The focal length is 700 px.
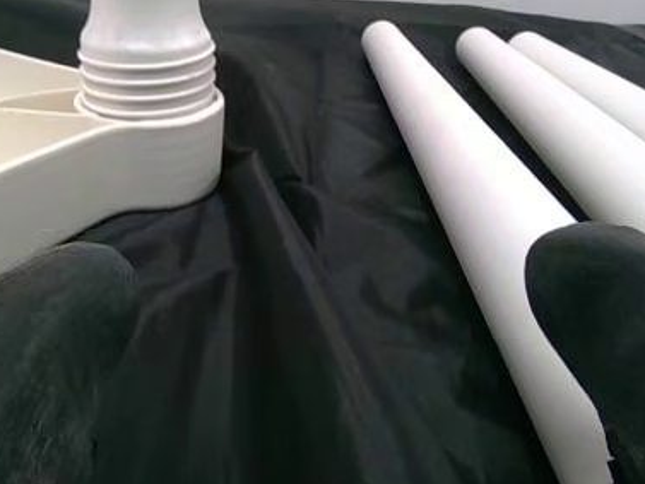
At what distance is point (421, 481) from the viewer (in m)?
0.144

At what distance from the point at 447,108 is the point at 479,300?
11.3cm

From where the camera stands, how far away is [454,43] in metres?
0.451

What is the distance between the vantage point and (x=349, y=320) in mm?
190

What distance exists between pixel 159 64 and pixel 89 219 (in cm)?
5.7

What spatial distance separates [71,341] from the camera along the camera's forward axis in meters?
0.074

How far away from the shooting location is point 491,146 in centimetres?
24.1

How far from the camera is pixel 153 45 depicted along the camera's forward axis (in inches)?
8.74

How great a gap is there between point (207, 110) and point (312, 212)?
5.2 centimetres

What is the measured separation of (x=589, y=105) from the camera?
0.298 metres

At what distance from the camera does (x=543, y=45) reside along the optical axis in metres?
0.396

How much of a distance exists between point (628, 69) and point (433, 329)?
0.319m

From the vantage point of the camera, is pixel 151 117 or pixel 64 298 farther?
pixel 151 117

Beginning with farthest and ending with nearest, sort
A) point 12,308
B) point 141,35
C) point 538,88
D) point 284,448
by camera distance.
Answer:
point 538,88, point 141,35, point 284,448, point 12,308

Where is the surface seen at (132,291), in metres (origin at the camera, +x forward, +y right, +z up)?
(0.095, -0.027, -0.007)

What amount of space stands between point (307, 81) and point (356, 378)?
8.87 inches

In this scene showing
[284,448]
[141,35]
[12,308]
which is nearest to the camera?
[12,308]

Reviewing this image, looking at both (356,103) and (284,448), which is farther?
(356,103)

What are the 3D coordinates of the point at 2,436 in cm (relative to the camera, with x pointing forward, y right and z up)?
(6.1, -2.9, -1.7)

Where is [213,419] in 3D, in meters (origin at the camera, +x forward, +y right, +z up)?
(0.159, -0.025, -0.040)

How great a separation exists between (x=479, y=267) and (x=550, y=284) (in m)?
0.097

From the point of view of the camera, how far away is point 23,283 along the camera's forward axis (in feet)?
0.252
